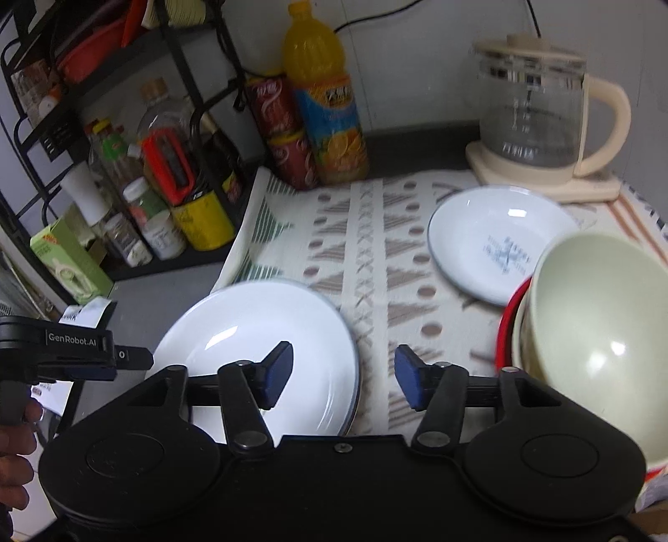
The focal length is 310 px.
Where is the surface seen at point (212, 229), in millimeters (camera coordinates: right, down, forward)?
(-168, -60, 371)

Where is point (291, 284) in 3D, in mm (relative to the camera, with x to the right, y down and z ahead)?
(-49, 9, 291)

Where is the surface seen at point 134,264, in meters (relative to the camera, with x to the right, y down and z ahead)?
(-0.346, -0.019, 0.430)

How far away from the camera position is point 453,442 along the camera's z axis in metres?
0.05

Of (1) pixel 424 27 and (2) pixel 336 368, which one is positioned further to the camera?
(1) pixel 424 27

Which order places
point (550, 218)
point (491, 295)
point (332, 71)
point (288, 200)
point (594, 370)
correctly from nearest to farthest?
point (594, 370) → point (491, 295) → point (550, 218) → point (332, 71) → point (288, 200)

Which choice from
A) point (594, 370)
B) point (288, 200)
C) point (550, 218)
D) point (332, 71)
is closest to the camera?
point (594, 370)

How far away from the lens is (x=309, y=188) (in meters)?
0.48

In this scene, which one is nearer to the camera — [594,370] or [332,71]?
[594,370]

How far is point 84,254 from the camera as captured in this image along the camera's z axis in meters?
0.39

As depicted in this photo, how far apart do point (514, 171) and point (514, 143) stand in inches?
1.53

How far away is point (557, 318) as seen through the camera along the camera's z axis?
177 mm

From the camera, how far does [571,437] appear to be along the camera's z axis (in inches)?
1.86

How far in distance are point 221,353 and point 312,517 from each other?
0.906 ft

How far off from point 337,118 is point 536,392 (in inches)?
15.72

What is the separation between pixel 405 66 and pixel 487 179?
0.22 meters

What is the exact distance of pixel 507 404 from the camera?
6.6 cm

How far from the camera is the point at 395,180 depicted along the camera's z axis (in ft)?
1.42

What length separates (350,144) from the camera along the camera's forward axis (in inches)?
16.27

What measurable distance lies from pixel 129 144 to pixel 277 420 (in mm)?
442

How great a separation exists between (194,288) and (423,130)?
0.43m

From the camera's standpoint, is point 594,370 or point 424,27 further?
point 424,27

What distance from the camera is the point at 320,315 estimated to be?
10.69 inches
